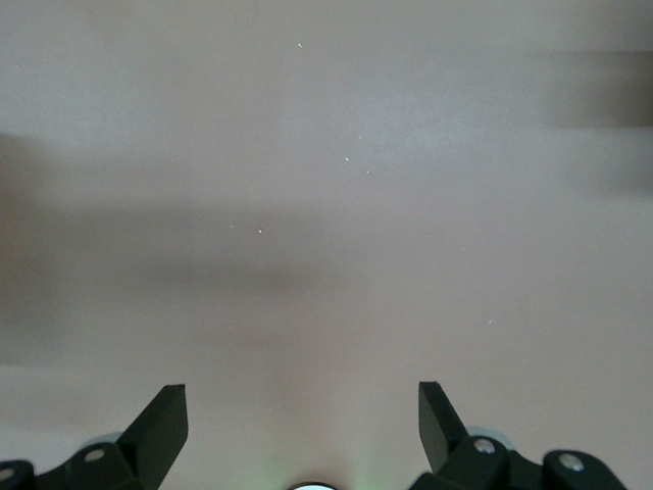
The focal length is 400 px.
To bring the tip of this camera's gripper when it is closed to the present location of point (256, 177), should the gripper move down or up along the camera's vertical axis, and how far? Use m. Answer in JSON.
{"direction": "up", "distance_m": 0.165}

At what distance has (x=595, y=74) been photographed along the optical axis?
54.7 centimetres

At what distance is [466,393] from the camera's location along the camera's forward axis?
66.2 cm

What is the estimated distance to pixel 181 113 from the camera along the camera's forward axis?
58.2 centimetres

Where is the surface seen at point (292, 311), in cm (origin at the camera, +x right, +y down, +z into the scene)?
(-6.0, 10.6, 64.3)

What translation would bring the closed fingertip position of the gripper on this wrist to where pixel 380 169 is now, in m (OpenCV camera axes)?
(0.087, -0.174, 0.426)

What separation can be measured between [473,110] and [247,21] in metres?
0.34

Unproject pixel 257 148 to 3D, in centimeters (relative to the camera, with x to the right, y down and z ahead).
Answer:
(-10.7, -14.6, 59.0)

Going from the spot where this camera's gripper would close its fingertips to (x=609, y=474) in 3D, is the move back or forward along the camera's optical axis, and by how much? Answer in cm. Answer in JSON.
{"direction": "back", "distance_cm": 7.3}

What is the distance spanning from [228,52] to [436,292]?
47.5cm

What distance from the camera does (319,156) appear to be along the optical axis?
589mm

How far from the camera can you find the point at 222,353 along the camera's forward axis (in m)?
0.66

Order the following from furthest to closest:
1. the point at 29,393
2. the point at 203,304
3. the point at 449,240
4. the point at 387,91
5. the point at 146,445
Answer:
the point at 29,393 → the point at 203,304 → the point at 449,240 → the point at 387,91 → the point at 146,445

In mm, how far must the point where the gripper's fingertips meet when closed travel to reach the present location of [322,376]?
527

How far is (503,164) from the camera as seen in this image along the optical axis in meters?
0.58

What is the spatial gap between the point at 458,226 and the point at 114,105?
548mm

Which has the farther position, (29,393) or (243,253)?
(29,393)

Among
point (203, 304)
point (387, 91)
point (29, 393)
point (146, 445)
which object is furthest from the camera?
point (29, 393)

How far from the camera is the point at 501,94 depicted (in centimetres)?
55.9

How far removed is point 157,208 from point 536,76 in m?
0.59

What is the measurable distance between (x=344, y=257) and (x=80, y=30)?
50.7cm

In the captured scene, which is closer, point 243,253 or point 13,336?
point 243,253

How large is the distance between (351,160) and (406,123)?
0.10 metres

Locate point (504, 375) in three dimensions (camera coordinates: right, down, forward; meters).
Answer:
(0.292, 0.214, 0.652)

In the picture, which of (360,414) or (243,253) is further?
(360,414)

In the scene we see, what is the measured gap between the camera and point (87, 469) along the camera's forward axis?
0.322 ft

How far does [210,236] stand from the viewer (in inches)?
24.47
